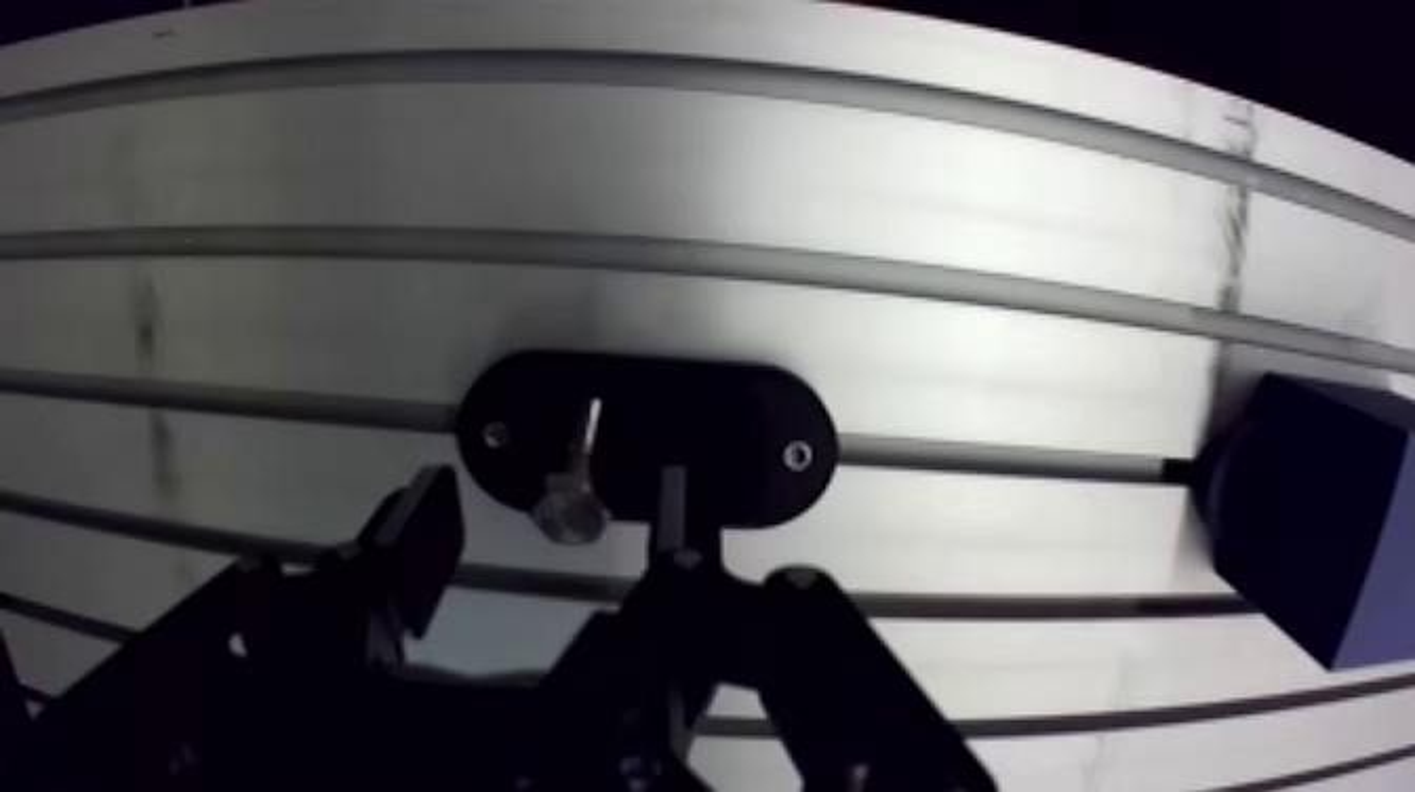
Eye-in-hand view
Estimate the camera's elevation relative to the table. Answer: It's 21.6 cm up.
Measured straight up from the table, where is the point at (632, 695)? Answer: Its height is 13.4 cm.
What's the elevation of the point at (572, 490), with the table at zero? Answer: Its height is 5.2 cm.
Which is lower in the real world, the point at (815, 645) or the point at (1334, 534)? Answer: The point at (1334, 534) is lower.
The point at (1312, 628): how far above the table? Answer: It's 5.8 cm up.
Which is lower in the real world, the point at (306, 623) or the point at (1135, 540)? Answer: The point at (1135, 540) is lower.
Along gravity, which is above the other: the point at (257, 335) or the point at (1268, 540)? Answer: It's the point at (1268, 540).
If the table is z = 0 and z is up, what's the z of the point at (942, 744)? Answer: It's 14.1 cm up.
